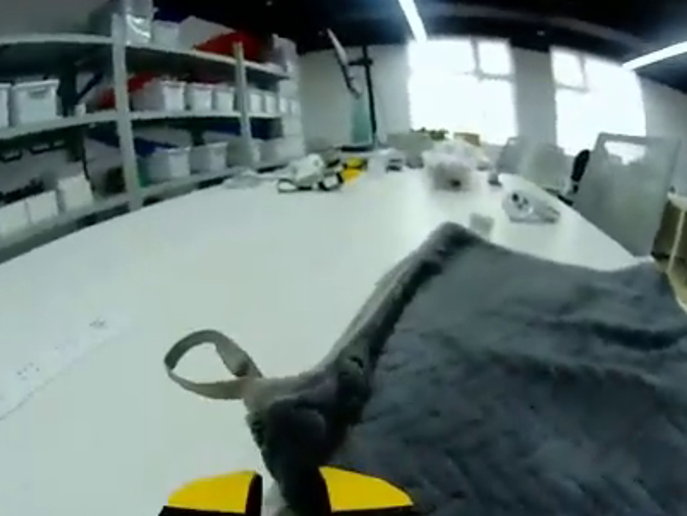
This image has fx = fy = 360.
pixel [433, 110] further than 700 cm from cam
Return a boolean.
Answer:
false
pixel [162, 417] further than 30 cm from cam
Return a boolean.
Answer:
false
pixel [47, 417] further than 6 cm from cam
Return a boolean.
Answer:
true
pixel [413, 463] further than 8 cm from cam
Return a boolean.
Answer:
true
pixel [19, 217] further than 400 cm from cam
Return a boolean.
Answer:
false
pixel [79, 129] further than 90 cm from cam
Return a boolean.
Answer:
true
